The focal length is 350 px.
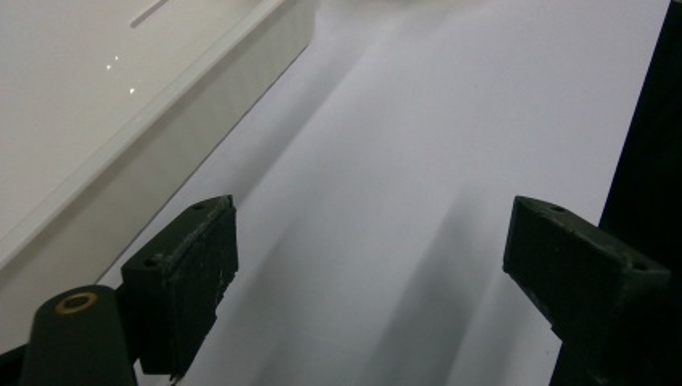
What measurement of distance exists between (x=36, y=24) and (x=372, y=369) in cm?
19.5

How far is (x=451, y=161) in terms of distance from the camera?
5.32 inches

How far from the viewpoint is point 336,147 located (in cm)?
13.5

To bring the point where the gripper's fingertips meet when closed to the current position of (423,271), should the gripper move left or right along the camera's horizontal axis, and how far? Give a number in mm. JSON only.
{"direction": "right", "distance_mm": 19}

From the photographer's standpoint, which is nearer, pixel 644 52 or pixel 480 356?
pixel 480 356

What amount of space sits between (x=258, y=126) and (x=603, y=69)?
15.5 cm

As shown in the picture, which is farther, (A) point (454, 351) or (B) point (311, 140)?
(B) point (311, 140)

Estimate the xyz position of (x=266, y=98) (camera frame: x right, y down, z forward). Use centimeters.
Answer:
(-3.1, -3.9, 14.3)

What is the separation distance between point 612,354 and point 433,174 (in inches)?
3.09

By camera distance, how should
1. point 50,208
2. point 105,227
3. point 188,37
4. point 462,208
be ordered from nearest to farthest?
point 50,208 < point 105,227 < point 462,208 < point 188,37

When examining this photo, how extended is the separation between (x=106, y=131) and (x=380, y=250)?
11.3cm

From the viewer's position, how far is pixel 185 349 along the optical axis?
66 millimetres

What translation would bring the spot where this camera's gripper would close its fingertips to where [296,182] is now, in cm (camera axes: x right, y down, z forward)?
(-2.6, -1.1, 1.6)

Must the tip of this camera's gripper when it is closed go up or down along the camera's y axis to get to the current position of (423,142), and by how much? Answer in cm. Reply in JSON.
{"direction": "up", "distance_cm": 2.8}

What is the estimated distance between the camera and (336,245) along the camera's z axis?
0.12 metres

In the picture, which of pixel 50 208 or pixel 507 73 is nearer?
pixel 50 208

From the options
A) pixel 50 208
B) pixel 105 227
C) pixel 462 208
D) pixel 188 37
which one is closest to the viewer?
pixel 50 208

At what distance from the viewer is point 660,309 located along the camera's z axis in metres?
0.06

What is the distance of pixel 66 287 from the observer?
0.10 meters

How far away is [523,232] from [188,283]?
0.257 ft

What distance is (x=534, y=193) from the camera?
0.13m

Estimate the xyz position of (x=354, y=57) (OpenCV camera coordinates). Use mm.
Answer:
(6, -60, 153)

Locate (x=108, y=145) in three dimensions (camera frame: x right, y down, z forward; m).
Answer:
(-0.057, -0.012, 0.085)

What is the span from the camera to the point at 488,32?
0.16 m

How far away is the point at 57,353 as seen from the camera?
48 millimetres

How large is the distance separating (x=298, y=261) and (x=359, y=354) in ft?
0.12

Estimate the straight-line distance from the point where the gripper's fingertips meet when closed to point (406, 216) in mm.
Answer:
19
